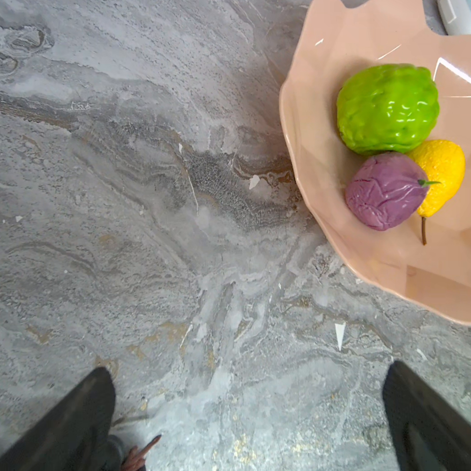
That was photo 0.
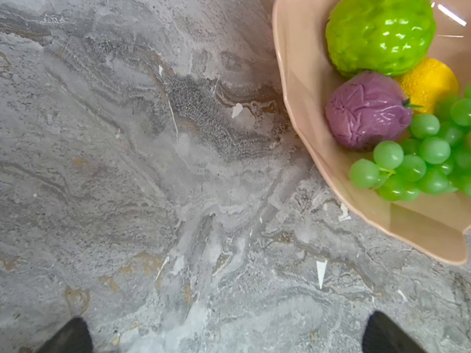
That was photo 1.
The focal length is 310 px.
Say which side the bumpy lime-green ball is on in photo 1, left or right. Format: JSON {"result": "right"}
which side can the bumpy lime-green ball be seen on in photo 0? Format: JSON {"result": "right"}
